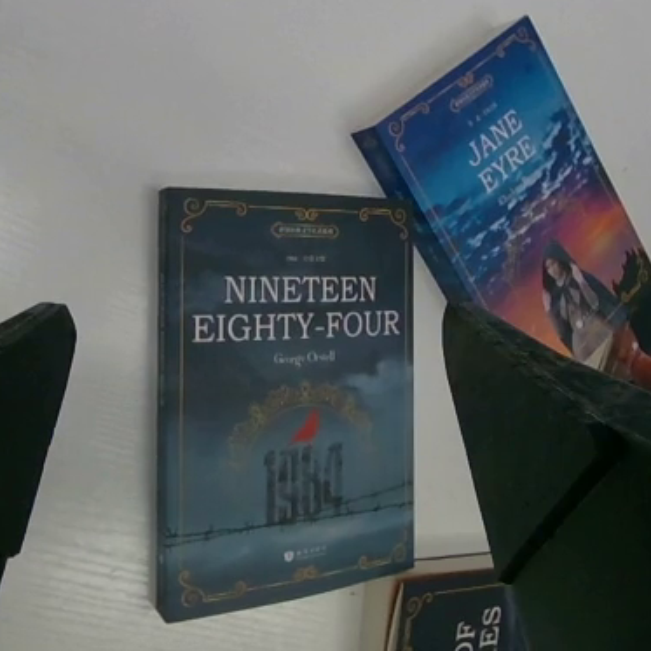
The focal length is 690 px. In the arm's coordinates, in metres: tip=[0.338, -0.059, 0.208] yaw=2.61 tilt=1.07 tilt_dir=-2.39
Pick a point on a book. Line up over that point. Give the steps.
Book: at (287, 288)
Going straight down, the gripper lands at: (79, 318)
Gap right in the picture ~ 0.101 m
Gap up in the picture ~ 0.013 m
Picture right, in the arm's axes = (cos(yaw), sin(yaw)) = (cos(2.61), sin(2.61)) = (-0.862, 0.507)
Picture up, in the arm's axes = (-sin(yaw), cos(yaw)) = (-0.507, -0.862)
Move = gap right * picture right + gap up * picture up = 0.101 * (-0.862, 0.507) + 0.013 * (-0.507, -0.862) = (-0.094, 0.040) m
Goal = tip + move = (0.338, -0.059) + (-0.094, 0.040) = (0.244, -0.019) m
Distance to move = sqrt((-0.094)**2 + 0.040**2) = 0.102 m
Lined up before the move (within 0.02 m)? 0.102 >= 0.02, so no
